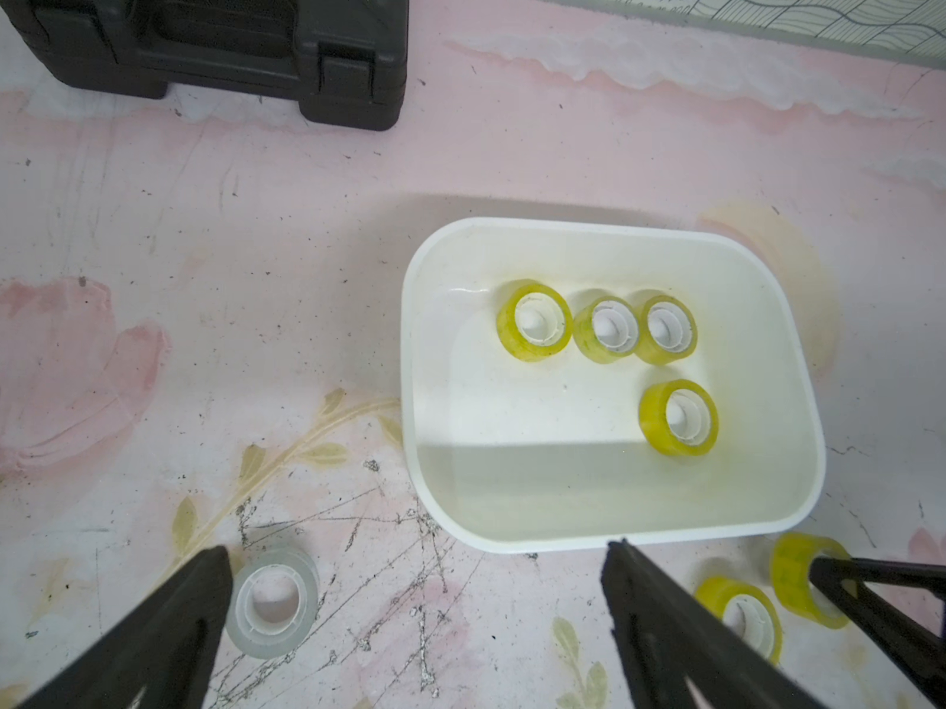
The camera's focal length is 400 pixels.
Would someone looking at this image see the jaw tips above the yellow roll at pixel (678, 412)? No.
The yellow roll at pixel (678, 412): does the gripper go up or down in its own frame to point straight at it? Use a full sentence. For pointing at the yellow roll at pixel (678, 412), the required vertical shift in the tool frame is down.
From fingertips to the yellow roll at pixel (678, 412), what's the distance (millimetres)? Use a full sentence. The yellow roll at pixel (678, 412) lies roughly 268 millimetres from the fingertips.
